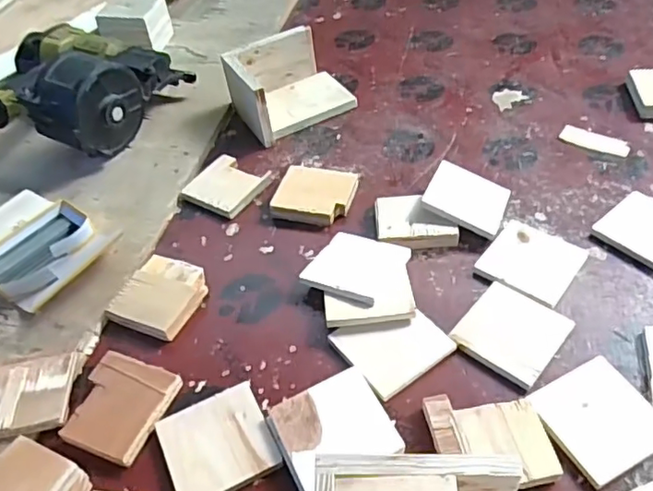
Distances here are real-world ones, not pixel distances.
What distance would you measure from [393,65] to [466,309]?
477mm

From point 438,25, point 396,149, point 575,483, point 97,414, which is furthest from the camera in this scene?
point 438,25

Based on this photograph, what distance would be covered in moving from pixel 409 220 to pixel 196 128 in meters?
0.358

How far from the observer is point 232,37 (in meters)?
1.050

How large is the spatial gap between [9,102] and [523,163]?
65.8 centimetres

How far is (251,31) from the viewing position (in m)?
1.060

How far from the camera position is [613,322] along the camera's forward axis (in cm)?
58.6

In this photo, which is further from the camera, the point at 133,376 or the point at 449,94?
the point at 449,94

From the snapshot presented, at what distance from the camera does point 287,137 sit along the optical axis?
0.831 m

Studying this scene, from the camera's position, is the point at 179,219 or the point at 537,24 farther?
the point at 537,24

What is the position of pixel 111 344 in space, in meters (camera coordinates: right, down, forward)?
(-0.223, 0.103, 0.618)

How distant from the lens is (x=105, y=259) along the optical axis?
0.687 metres

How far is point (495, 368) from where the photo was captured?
55.6 cm

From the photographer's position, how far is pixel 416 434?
523 millimetres

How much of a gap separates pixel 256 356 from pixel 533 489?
276 mm

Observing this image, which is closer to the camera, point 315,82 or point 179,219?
point 179,219

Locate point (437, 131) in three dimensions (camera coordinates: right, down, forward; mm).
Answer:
(152, -156, 817)

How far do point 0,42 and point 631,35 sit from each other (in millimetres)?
1026

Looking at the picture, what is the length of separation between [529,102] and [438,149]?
16.1 centimetres

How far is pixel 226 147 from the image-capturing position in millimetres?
833

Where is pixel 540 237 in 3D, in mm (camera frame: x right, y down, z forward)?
(236, -9, 657)

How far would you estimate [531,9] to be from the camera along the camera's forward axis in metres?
0.995

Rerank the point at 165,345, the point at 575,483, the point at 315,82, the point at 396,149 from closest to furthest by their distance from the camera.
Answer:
the point at 575,483, the point at 165,345, the point at 396,149, the point at 315,82
